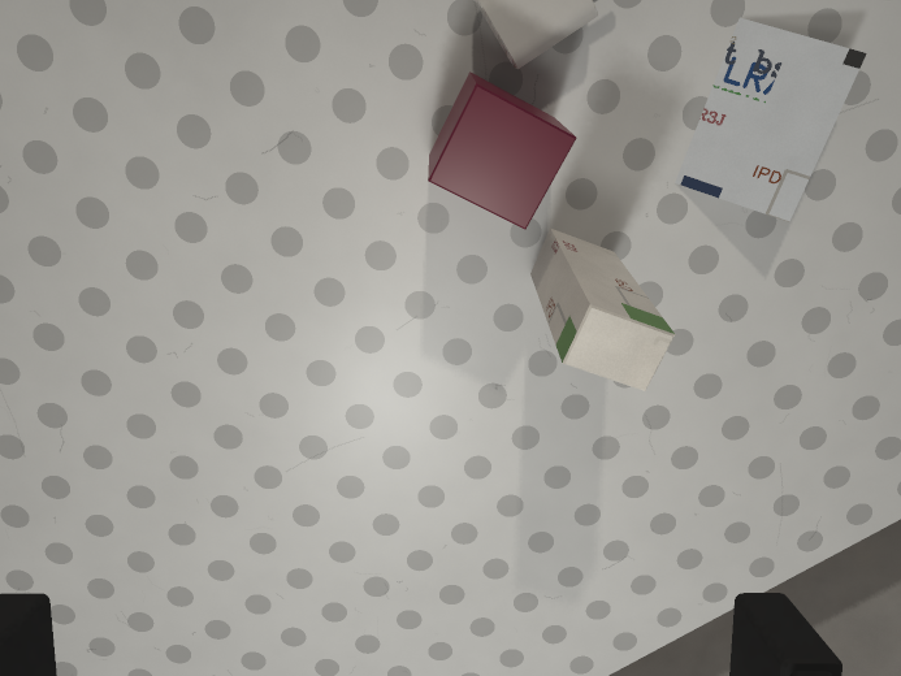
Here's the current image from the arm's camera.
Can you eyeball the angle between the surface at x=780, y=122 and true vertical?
Roughly 67°.

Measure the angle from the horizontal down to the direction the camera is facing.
Roughly 66°.

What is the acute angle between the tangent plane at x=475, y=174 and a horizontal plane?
Roughly 0°.

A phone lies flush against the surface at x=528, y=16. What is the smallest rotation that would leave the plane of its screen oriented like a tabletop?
Roughly 0°.

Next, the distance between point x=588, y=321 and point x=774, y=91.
Roughly 15 cm.

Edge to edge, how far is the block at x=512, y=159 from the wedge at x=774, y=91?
Roughly 7 cm.

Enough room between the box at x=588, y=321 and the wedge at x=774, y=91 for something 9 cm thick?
No.

